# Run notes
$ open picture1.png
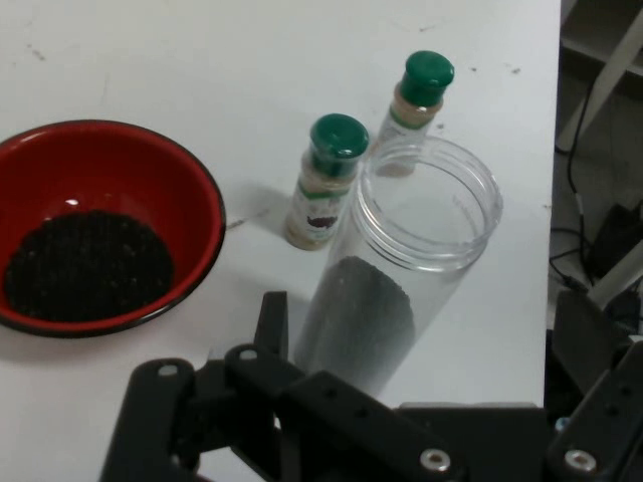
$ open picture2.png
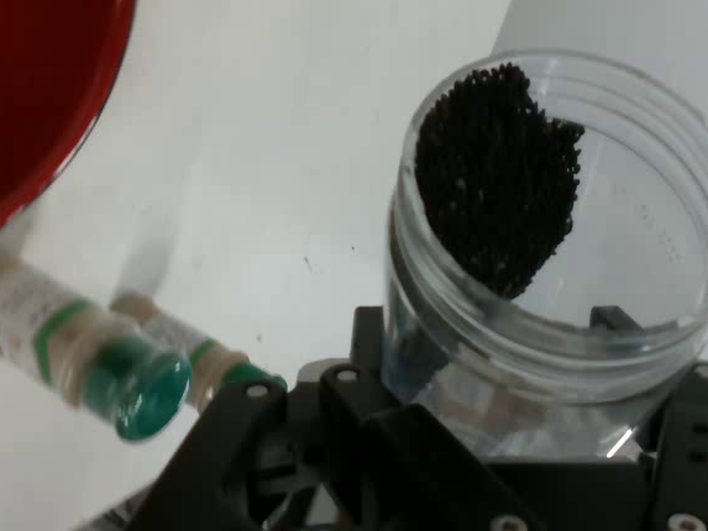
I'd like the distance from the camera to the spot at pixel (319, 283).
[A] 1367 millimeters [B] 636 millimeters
B

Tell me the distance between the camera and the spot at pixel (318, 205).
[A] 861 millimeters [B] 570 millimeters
B

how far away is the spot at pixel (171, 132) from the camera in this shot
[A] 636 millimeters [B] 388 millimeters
B

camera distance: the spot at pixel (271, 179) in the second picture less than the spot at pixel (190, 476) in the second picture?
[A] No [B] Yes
A

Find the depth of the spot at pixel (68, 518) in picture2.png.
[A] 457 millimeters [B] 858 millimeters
A

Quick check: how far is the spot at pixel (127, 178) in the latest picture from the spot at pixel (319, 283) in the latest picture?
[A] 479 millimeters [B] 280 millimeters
B

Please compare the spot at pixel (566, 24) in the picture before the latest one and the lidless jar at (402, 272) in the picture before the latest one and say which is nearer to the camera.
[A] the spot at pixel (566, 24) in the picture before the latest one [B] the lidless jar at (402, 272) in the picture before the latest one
B

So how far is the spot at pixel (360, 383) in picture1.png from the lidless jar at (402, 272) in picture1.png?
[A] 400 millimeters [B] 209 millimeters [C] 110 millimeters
C

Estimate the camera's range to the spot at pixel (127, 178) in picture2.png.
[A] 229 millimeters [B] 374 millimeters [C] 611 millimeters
B

